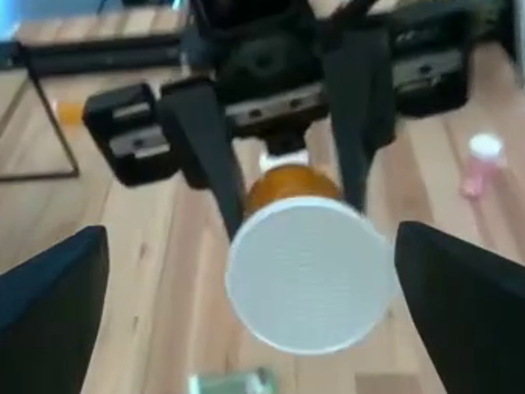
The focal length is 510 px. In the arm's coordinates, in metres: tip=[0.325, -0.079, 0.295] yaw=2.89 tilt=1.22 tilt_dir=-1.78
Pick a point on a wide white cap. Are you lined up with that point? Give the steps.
Wide white cap: pixel (307, 270)
Where the gripper would land if lowered straight down: (261, 355)
Offset right in the picture ≈ 0.014 m
Offset up in the picture ≈ 0.013 m
Picture right, in the arm's axes = (cos(yaw), sin(yaw)) = (cos(2.89), sin(2.89)) = (-0.969, 0.249)
Picture up, in the arm's axes = (-sin(yaw), cos(yaw)) = (-0.249, -0.969)
Move = offset right · picture right + offset up · picture up = 0.014 · (-0.969, 0.249) + 0.013 · (-0.249, -0.969) = (-0.017, -0.009) m
Goal = tip + move = (0.325, -0.079) + (-0.017, -0.009) = (0.308, -0.088) m
Length of the move = √((-0.017)² + (-0.009)²) = 0.019 m
Lined up (within 0.02 m)? 0.019 < 0.02, so yes
